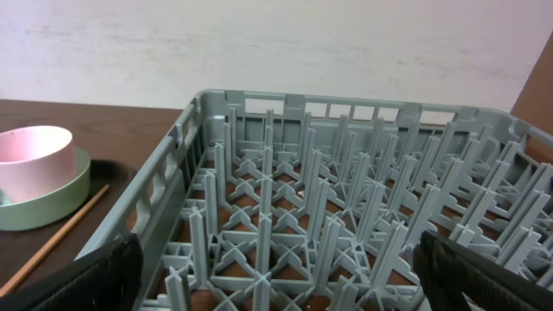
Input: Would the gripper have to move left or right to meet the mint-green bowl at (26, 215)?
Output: left
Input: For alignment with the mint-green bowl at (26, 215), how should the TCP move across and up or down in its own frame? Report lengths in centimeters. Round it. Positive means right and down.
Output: (-25, 10)
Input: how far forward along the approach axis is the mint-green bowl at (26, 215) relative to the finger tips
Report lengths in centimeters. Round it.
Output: 15
